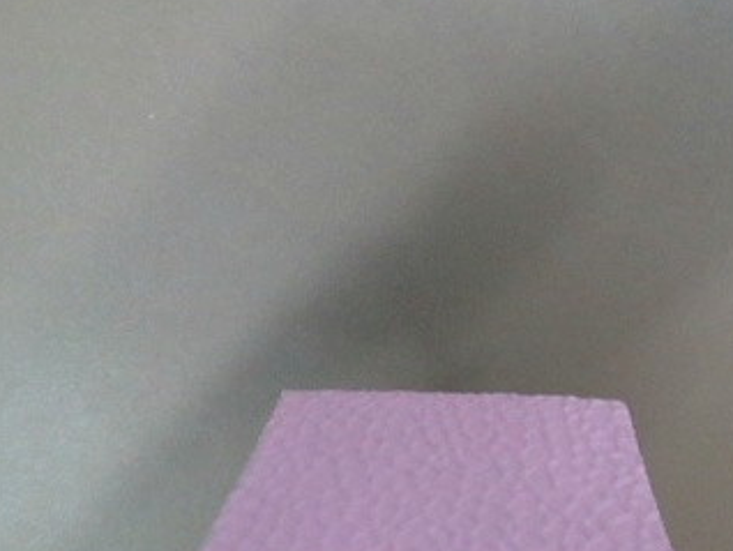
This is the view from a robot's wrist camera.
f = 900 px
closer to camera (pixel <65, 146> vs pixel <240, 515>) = Pixel <240, 515>
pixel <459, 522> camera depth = 11.9 cm
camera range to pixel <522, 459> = 13.5 cm
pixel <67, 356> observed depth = 31.7 cm
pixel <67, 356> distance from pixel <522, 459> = 21.9 cm
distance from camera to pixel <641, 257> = 27.3 cm
